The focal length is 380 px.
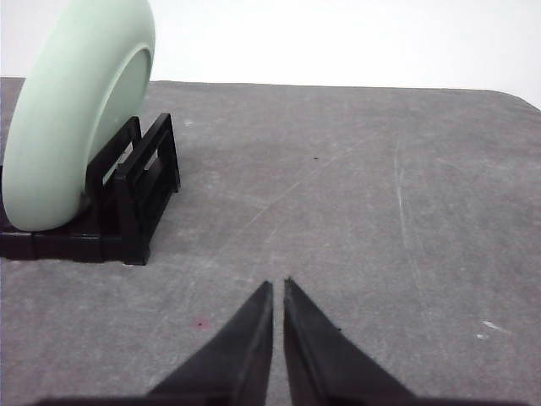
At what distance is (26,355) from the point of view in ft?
0.75

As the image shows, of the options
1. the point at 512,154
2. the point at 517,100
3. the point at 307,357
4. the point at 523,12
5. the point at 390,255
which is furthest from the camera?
the point at 517,100

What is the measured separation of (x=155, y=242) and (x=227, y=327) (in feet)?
0.80

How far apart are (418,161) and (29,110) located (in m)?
0.39

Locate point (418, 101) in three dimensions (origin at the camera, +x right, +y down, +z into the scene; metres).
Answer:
(0.235, -0.168, 0.640)

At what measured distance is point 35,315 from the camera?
0.25 m

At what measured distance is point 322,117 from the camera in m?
0.56

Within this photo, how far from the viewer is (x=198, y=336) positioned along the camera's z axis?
243 mm

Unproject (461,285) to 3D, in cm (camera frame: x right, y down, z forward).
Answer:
(13.7, 6.2, 28.7)

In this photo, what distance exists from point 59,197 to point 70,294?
0.237 feet

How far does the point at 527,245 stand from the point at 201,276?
0.899 ft

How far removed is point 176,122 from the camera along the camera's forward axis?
1.748 ft

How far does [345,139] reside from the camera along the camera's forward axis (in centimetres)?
50.2

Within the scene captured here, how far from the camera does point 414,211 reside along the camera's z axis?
36.6 cm

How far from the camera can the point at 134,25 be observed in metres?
0.25

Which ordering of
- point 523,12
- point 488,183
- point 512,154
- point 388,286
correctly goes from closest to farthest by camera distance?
point 388,286 → point 488,183 → point 512,154 → point 523,12

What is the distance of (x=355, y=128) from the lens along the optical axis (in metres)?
0.53

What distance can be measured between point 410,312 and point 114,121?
0.25 metres

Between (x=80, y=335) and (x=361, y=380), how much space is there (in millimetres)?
225

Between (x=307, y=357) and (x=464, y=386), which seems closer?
(x=307, y=357)

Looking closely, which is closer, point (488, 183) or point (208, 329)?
point (208, 329)

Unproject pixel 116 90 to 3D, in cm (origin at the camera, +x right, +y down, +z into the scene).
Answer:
(-11.0, -7.6, 26.3)

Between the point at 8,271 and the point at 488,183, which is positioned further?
the point at 488,183
